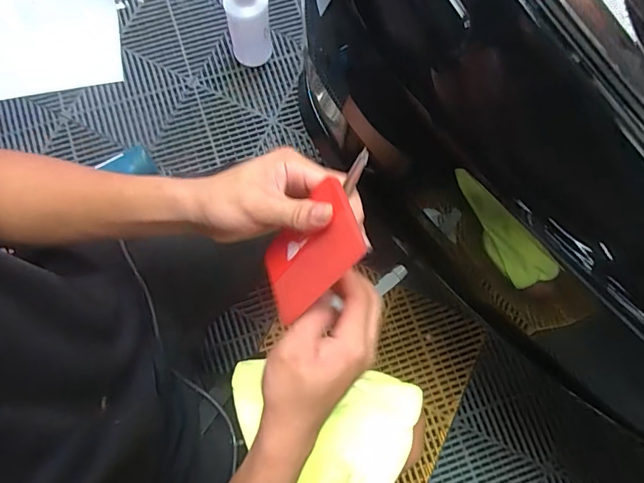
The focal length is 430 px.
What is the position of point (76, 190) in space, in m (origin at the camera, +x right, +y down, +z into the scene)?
(-0.210, -0.044, 0.369)

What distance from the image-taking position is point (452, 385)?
2.785ft

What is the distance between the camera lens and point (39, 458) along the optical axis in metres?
0.266

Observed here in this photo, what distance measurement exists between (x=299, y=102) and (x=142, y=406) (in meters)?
0.707

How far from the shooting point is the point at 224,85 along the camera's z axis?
95.0 centimetres

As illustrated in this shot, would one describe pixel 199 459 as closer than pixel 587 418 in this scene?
Yes

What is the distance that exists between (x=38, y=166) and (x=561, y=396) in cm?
91.3

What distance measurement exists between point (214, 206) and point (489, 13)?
54.5 cm

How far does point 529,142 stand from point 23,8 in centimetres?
118.3

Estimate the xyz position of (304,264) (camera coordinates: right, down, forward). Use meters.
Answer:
(-0.014, 0.018, 0.333)

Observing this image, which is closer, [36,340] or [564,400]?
[36,340]

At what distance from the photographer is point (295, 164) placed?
1.116 feet

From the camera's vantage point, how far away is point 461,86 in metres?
0.722

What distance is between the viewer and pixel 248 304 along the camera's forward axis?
84.2 centimetres

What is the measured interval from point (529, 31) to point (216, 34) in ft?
2.172

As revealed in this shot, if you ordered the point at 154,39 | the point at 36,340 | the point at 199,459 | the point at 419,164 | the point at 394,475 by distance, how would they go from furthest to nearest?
the point at 154,39 > the point at 419,164 > the point at 394,475 > the point at 199,459 > the point at 36,340

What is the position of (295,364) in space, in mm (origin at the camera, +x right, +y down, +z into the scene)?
(-20, 90, 316)

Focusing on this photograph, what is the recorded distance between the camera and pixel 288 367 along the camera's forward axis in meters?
0.317

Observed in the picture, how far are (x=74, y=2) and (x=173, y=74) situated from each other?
349 millimetres

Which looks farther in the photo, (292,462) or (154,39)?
(154,39)

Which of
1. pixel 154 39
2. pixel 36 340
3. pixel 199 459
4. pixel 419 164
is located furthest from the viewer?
pixel 154 39

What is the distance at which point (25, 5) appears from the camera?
104.0 centimetres

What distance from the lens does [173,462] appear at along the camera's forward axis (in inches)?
19.32
